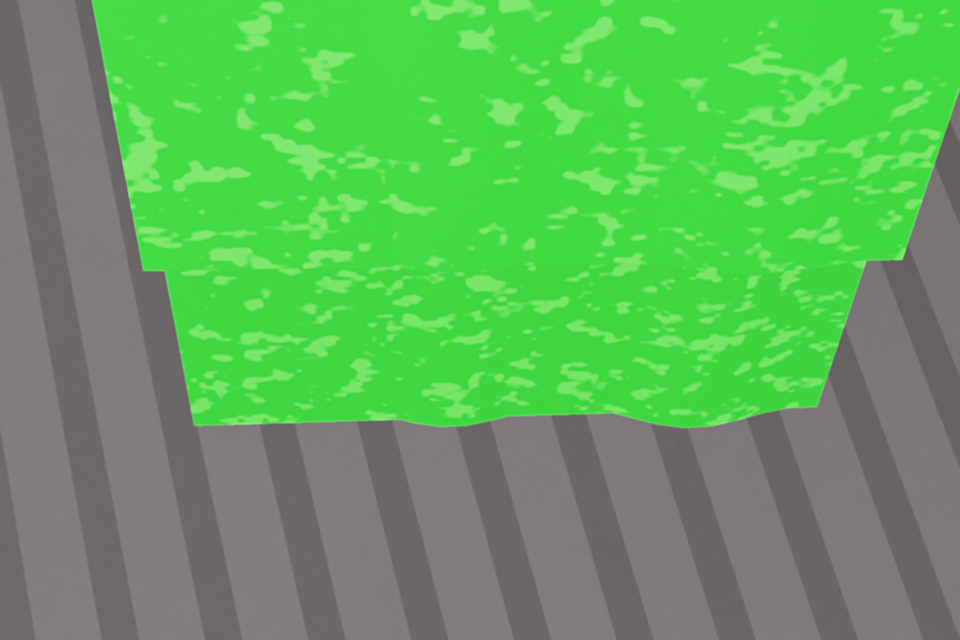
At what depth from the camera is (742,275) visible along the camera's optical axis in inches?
21.86

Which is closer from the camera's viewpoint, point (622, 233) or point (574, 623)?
point (622, 233)

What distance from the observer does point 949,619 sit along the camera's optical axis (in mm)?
776

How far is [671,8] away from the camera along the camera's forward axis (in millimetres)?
437

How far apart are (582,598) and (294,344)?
22.6 centimetres

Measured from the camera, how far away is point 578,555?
30.89 inches

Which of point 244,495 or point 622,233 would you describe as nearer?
point 622,233

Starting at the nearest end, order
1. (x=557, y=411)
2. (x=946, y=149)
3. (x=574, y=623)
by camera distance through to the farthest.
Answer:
(x=557, y=411) < (x=574, y=623) < (x=946, y=149)

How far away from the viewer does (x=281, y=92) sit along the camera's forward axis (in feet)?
1.499

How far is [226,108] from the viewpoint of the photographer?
1.512ft

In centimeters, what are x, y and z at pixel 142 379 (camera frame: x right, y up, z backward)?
(-11.5, -2.0, -81.3)

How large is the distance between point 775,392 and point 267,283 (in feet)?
0.468

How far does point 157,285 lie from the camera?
0.831 metres

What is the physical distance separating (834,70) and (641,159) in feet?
0.156

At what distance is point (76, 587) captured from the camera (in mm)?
775

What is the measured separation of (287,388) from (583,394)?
0.250 feet

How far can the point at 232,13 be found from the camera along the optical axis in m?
0.436

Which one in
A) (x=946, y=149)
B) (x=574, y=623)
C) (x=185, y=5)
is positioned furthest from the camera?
(x=946, y=149)

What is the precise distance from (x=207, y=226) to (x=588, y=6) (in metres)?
0.104

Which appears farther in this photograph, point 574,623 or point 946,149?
point 946,149

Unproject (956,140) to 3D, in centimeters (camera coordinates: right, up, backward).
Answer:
(17.3, 6.5, -86.8)

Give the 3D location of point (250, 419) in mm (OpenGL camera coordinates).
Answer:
(-60, -26, -620)

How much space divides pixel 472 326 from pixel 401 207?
0.090m
